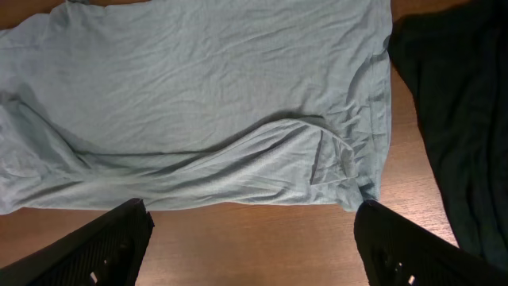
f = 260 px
(1) The cloth located at x=191, y=103: still ahead of the fingertips after they advance 70 centimetres in the direction they face?
(A) No (B) Yes
Solution: A
(2) Find the offset of the dark garment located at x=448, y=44 from the fingertip point, expressed in the gripper frame.
(A) 25 centimetres left; 5 centimetres up; 28 centimetres forward (B) 25 centimetres right; 5 centimetres down; 28 centimetres forward (C) 25 centimetres left; 5 centimetres down; 28 centimetres forward (D) 25 centimetres right; 5 centimetres up; 28 centimetres forward
Solution: D
(3) How should I move, left or right, to get my gripper in line with the cloth located at x=191, y=103?
(A) left (B) right
Solution: A
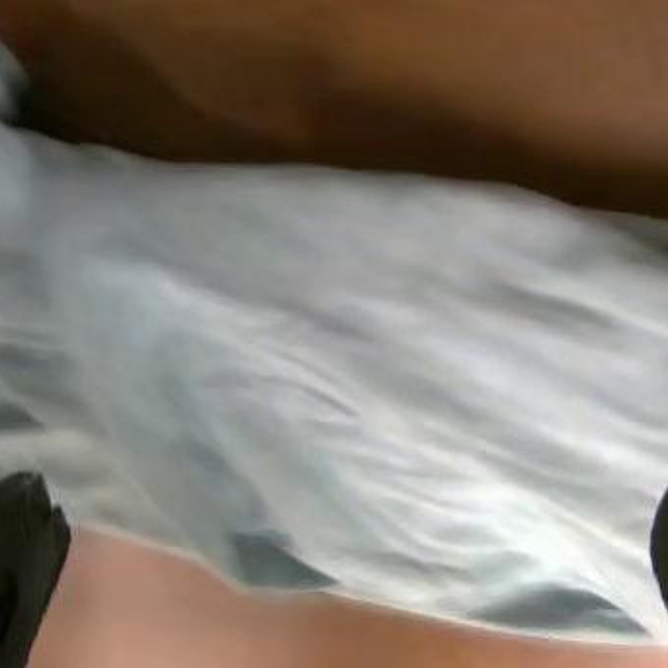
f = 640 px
(4) The cloth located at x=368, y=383: still ahead of the fingertips after they advance 10 centimetres in the direction they face?
(A) Yes (B) No
Solution: B
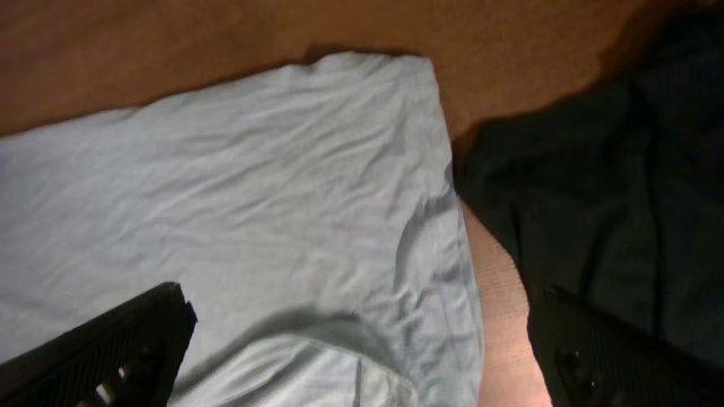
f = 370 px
(5) The dark garment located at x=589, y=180: still ahead of the fingertips after they advance 36 centimetres in the direction they face?
(A) No (B) Yes
Solution: A
